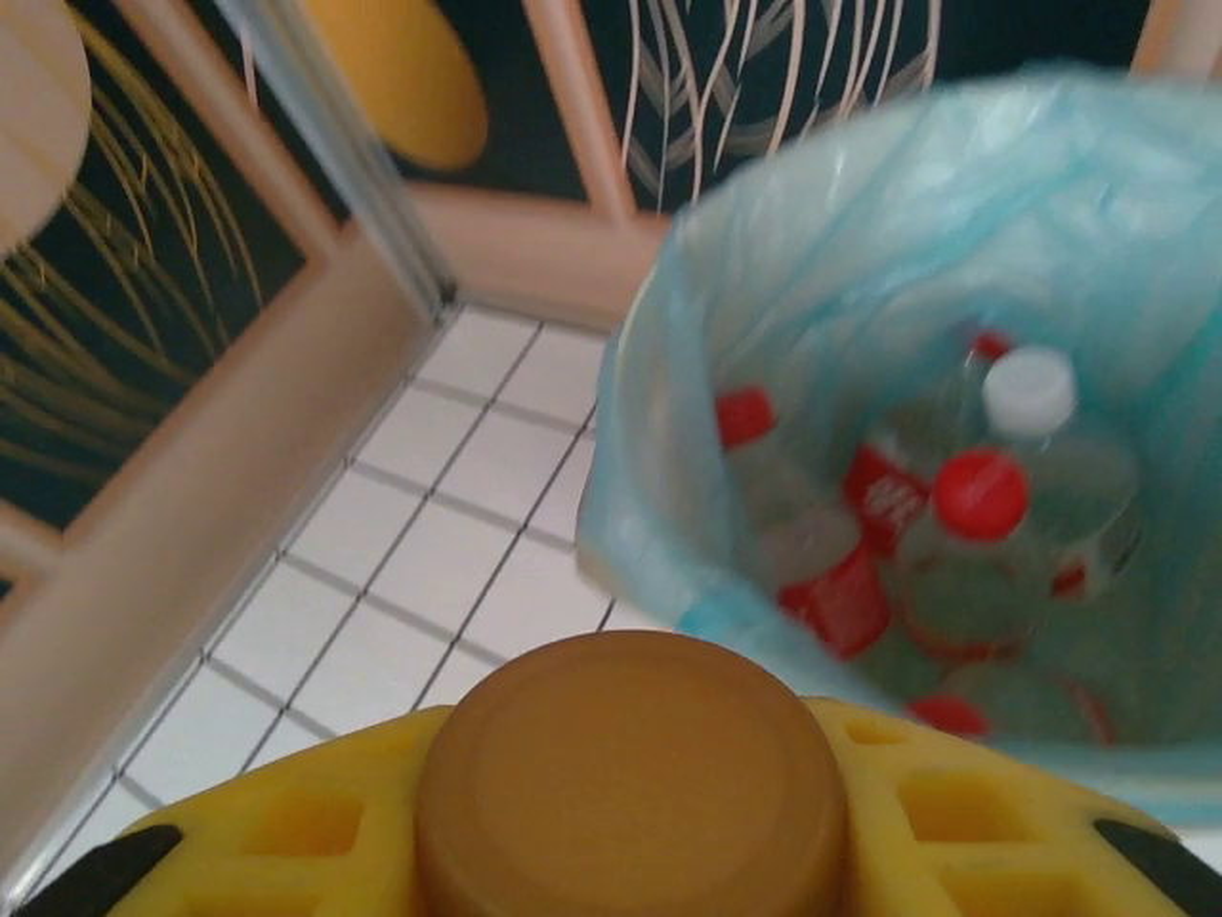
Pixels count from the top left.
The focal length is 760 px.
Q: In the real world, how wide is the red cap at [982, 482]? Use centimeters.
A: 3.1 centimeters
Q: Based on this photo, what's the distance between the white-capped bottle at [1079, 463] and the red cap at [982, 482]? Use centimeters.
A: 11.1 centimeters
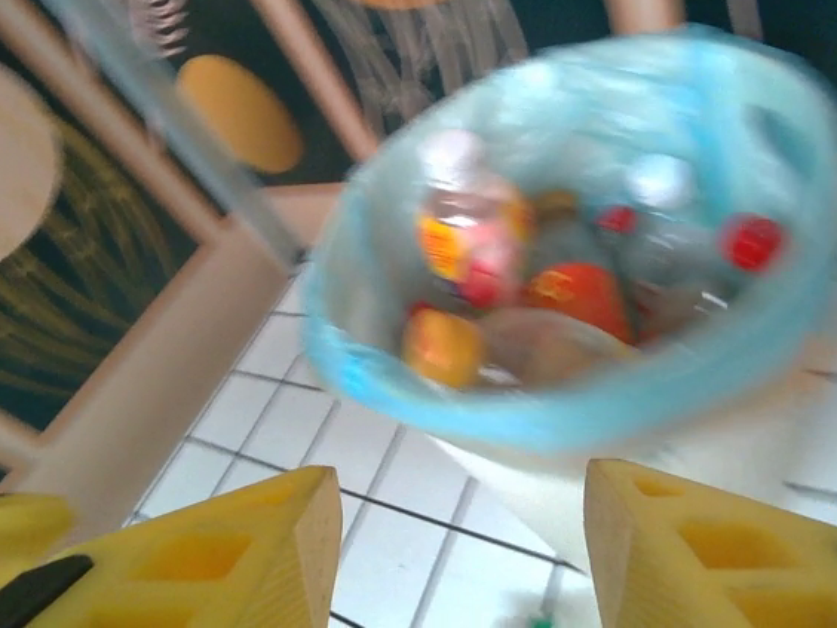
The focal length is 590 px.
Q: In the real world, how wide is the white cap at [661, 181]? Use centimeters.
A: 4.2 centimeters
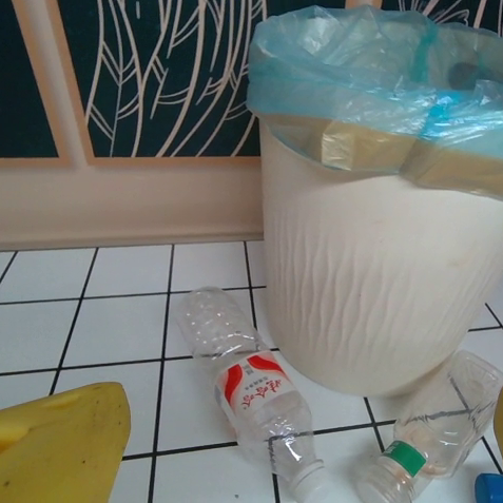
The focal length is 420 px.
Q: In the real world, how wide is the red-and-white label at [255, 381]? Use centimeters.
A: 5.7 centimeters
